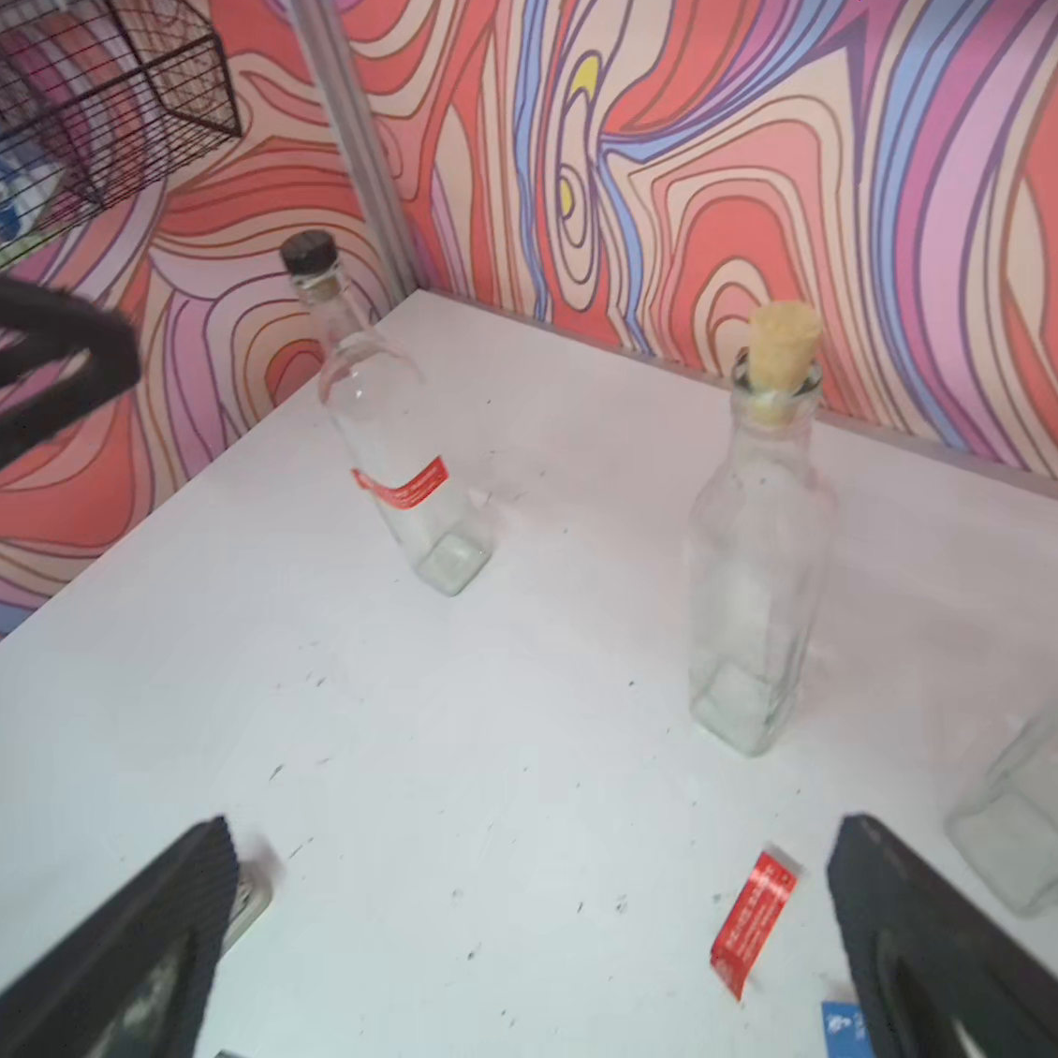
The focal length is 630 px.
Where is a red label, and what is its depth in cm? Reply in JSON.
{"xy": [765, 896], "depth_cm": 34.6}
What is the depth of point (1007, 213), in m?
0.41
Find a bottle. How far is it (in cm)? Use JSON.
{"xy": [372, 385], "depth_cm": 37.9}
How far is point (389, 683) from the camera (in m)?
0.47
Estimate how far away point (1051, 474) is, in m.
0.49
